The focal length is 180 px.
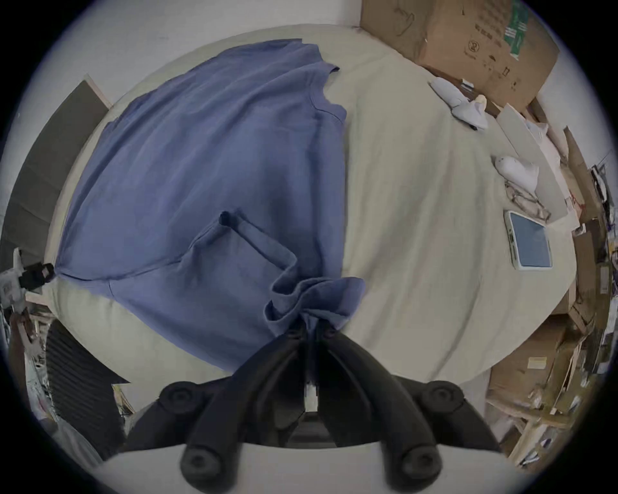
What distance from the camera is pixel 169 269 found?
147 millimetres

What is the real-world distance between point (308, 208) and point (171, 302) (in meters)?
0.16

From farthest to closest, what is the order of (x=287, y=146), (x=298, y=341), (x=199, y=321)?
(x=287, y=146) > (x=199, y=321) > (x=298, y=341)

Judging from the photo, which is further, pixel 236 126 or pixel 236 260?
pixel 236 126

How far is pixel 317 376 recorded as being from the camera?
0.08 metres

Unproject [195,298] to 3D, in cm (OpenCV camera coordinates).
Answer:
(-10.2, 4.6, 14.0)

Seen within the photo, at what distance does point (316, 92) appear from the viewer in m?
0.17

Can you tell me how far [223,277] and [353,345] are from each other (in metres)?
0.12

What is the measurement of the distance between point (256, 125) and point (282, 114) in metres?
0.03

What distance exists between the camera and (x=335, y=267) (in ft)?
0.43

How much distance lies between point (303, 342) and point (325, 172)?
0.13 meters

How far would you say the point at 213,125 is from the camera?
170 millimetres

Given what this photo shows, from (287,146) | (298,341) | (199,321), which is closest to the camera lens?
(298,341)

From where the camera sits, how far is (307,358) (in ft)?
0.28

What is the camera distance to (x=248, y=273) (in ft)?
0.47

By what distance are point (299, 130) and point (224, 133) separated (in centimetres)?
8.9

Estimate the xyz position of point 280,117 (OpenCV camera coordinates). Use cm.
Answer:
(-3.1, -14.1, 16.5)

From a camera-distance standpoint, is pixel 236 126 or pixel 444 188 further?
pixel 236 126

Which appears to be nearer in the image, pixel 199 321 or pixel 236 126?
pixel 199 321

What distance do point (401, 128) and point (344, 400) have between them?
0.24m

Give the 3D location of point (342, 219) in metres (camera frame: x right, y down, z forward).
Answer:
(0.026, -0.022, 0.138)

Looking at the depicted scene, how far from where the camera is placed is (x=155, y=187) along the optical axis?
167mm

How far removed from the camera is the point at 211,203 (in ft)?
0.51
